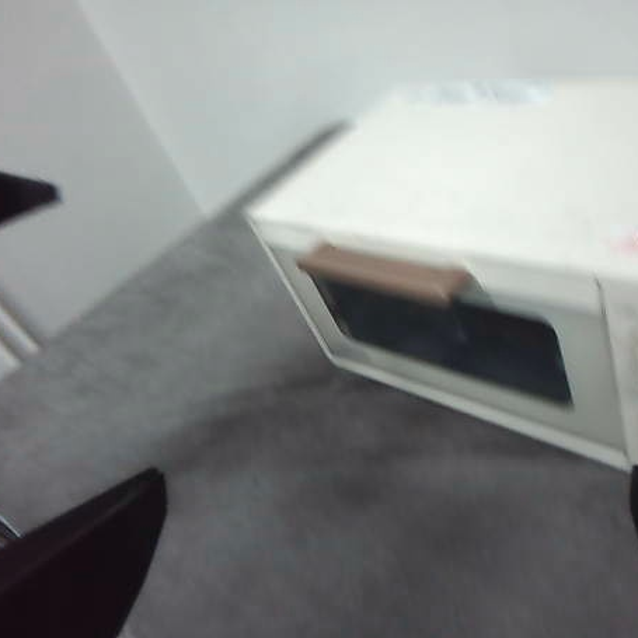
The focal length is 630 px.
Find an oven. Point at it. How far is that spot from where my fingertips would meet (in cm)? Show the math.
Where the fingertips would meet: at (401, 486), depth: about 12.3 cm
Oven: at (568, 170), depth: about 38.8 cm
Ahead = object depth - fingertip depth = 38.8 - 12.3 = 26.5 cm
Right of the fingertips: about 10.4 cm
Down from the fingertips: about -13.0 cm
Straight-line distance = sqrt(ahead^2 + right^2 + down^2) = sqrt(26.5^2 + 10.4^2 + (-13.0)^2) = 31.3 cm
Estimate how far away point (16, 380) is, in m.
0.82
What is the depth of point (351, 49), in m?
0.94
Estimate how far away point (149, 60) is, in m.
1.28
